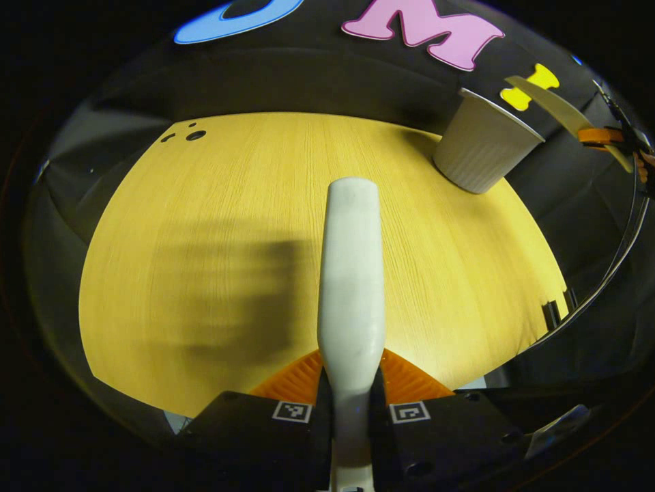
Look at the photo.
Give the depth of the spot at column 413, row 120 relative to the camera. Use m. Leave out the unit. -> 0.534
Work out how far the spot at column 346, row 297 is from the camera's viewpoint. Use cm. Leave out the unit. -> 11.1
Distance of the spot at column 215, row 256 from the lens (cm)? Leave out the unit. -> 27.0
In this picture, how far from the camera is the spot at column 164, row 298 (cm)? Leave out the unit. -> 22.6
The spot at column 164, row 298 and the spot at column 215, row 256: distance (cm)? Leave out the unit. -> 10.3
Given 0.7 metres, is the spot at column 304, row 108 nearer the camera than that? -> yes
